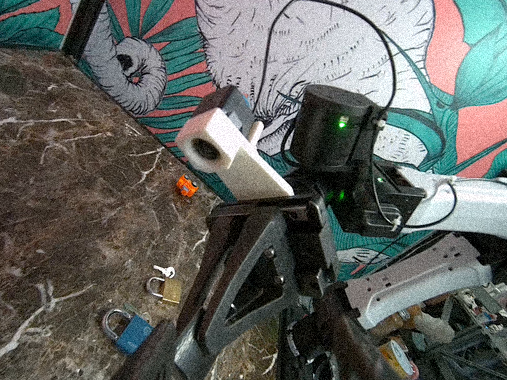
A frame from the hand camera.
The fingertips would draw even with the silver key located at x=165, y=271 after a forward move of 23.1 centimeters.
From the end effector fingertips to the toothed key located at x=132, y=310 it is 28.8 centimeters.
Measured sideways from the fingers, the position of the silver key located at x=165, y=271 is 13.2 centimeters to the left.
